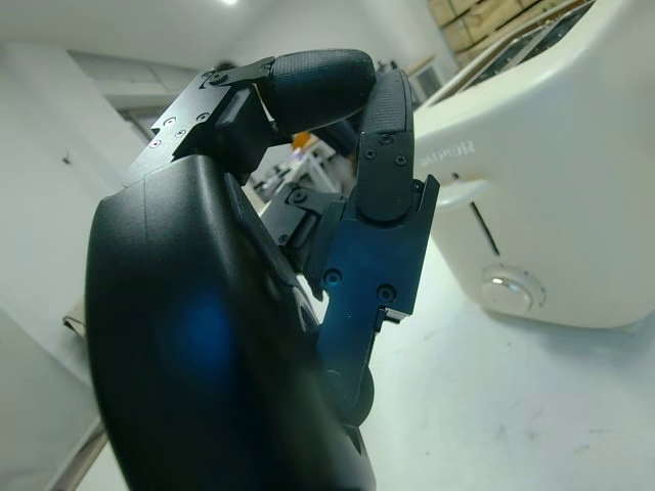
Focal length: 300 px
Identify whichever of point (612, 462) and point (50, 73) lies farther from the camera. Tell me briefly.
The more distant is point (50, 73).
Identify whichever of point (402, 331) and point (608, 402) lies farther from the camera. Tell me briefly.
The more distant is point (402, 331).
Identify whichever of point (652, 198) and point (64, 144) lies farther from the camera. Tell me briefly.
The more distant is point (64, 144).
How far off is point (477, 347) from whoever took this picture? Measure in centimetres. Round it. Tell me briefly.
About 24 centimetres.
